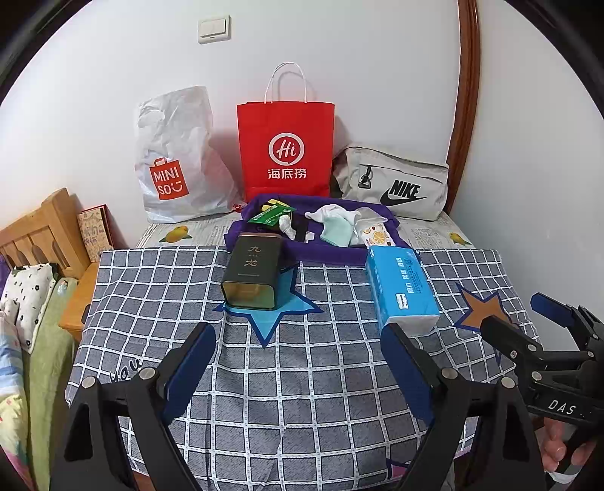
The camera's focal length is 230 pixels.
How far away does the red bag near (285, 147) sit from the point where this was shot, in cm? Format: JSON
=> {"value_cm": 50.6}
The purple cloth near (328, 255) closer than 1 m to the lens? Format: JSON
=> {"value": true}
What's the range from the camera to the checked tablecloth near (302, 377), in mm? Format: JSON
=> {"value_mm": 275}
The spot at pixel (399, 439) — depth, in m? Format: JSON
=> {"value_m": 0.201}
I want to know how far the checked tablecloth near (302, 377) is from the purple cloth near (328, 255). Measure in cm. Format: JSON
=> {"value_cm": 22.9}
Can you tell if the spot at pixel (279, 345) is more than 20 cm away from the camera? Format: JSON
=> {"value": true}
